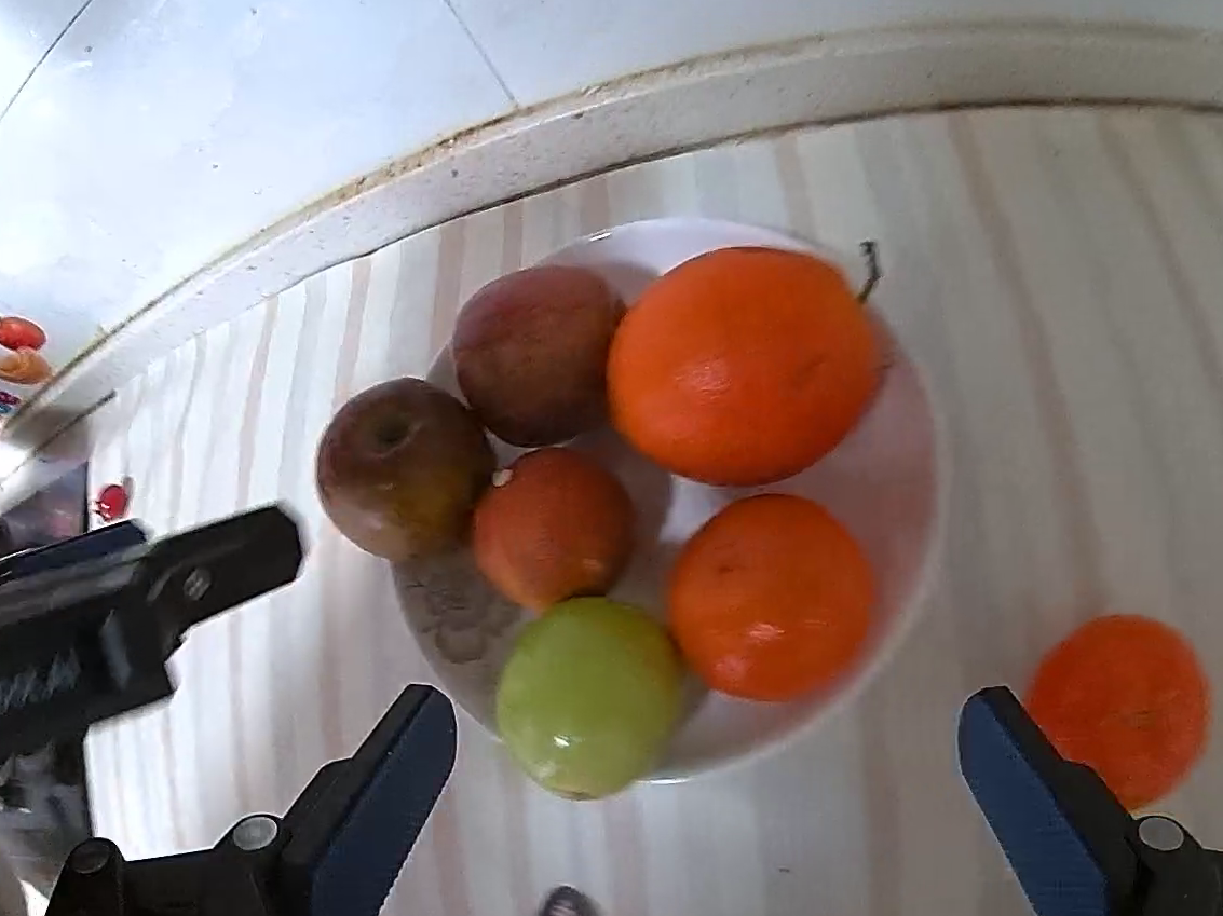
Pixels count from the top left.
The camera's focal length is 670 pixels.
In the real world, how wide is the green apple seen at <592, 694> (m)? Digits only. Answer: 0.053
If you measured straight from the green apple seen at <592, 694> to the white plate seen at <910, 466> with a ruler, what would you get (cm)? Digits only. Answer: 12.4
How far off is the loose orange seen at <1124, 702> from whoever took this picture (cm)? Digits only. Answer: 16.1
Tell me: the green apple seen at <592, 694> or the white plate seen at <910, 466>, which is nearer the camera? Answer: green apple
